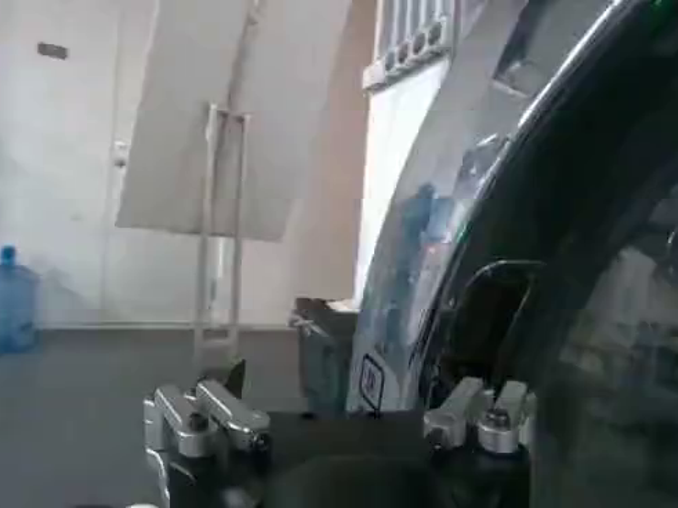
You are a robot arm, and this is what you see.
Which is nearer in depth, the point at (209, 73) or the point at (134, 28)?
The point at (209, 73).

closer to camera: the point at (198, 171) or the point at (58, 217)?
The point at (198, 171).

What's the camera's distance to the point at (83, 93)?
262 cm.

What's the z-distance of the point at (94, 152) from the camera?
267 cm.

How far is the point at (58, 177) from me, looking through this camera?
259 cm.

